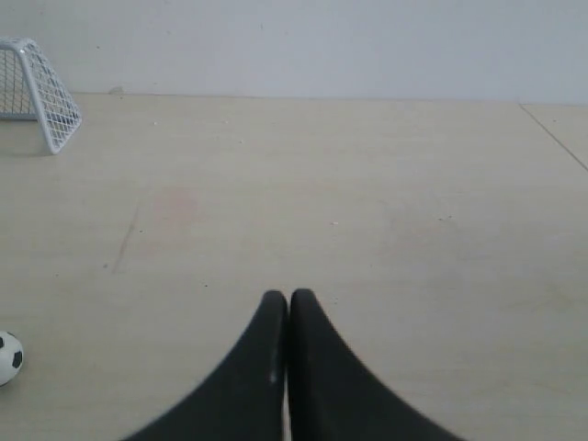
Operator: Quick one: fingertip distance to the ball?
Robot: Around 255 mm, I'd say.
